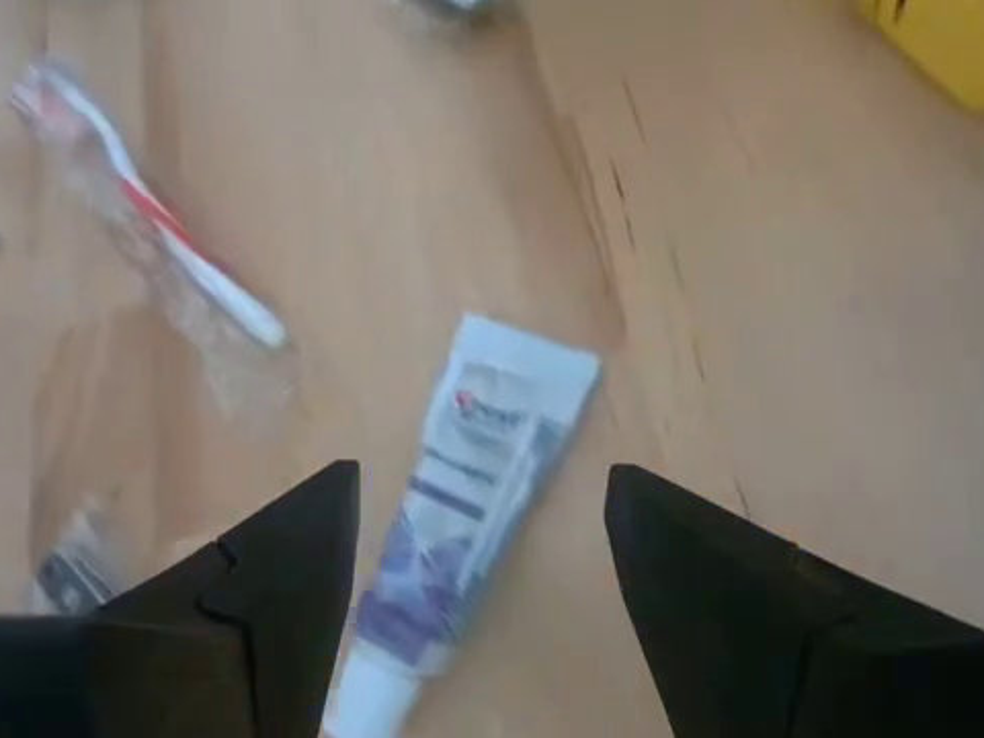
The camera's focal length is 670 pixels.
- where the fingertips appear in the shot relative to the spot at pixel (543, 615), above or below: above
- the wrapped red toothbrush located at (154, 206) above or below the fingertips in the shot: above
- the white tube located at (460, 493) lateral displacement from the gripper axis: left: 0.5 cm
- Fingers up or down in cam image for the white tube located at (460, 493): down
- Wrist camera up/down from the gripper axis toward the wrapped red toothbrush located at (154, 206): up
